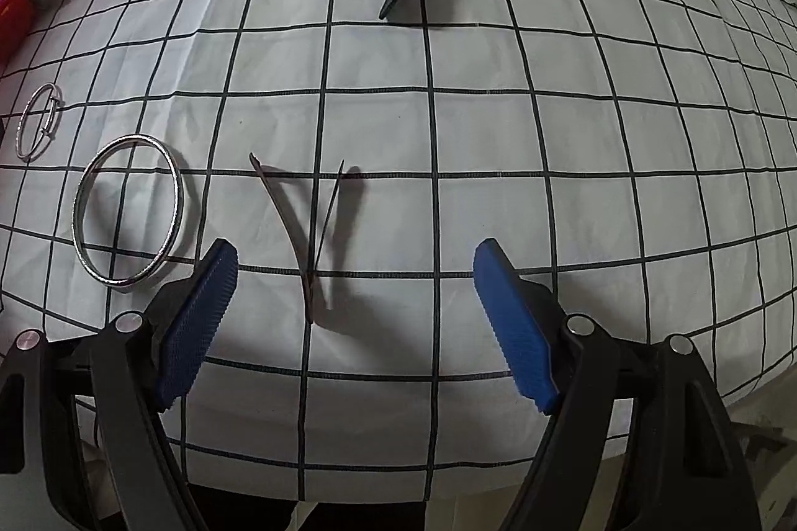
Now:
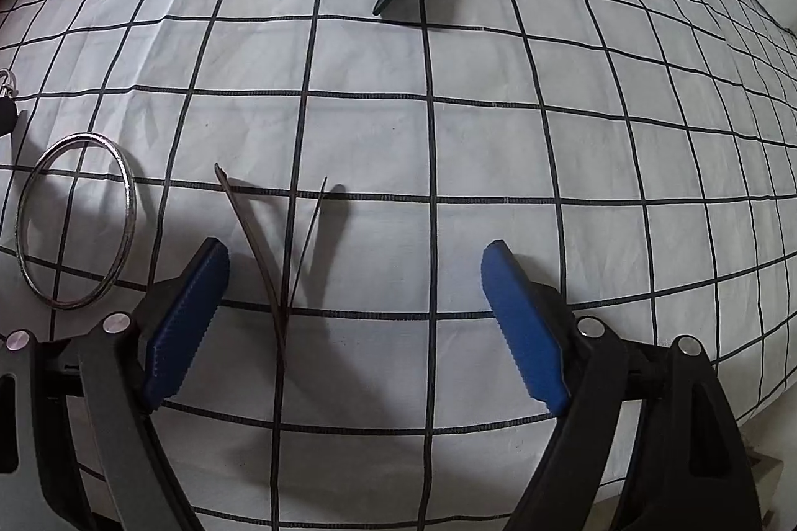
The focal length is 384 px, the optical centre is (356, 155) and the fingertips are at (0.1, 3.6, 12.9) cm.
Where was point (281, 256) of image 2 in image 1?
[308, 227]
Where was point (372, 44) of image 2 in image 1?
[379, 45]
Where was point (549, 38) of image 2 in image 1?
[540, 29]
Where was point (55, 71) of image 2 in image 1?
[99, 82]
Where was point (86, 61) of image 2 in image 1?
[128, 72]
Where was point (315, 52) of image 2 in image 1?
[330, 55]
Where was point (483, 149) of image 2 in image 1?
[478, 131]
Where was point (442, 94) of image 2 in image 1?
[442, 85]
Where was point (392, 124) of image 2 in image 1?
[398, 112]
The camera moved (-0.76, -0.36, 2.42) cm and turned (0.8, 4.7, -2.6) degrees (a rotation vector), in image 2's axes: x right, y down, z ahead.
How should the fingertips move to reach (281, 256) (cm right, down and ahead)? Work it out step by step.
Same point in image 1: (308, 227)
Lens distortion: too large to triangulate
Estimated depth ≈ 11.9 cm
Right of the camera ≈ -2.4 cm
Down from the camera ≈ 3.3 cm
Offset = (right, down, depth) − fingertips = (-2.4, 3.3, 11.9) − (0.1, 3.6, 12.9) = (-2.5, -0.3, -1.0) cm
Between the fingers? maybe
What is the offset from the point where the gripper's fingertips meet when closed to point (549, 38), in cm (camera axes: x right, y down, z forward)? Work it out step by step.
Same point in image 1: (540, 29)
Lens distortion: large, but it mostly cancels out here
Without the rotation = (540, 29) rotated by (-0.8, -4.7, 2.6) degrees = (507, 47)
Parallax in x = 507 − 549 = -42 px
Pixels from centre = 507 − 356 = 151 px
Depth = (focal length × move right − pixels from centre × move ahead) ÷ parallax = (384 × (-0.76) − 151 × 2.42) ÷ (-42) = (-291.84 − 365.42) ÷ (-42) = -657.26 ÷ (-42) = 15.6 cm
Right of the camera ≈ 9.0 cm
Down from the camera ≈ -5.4 cm
Offset = (right, down, depth) − fingertips = (9.0, -5.4, 15.6) − (0.1, 3.6, 12.9) = (8.9, -9.0, 2.7) cm
Between the fingers? no
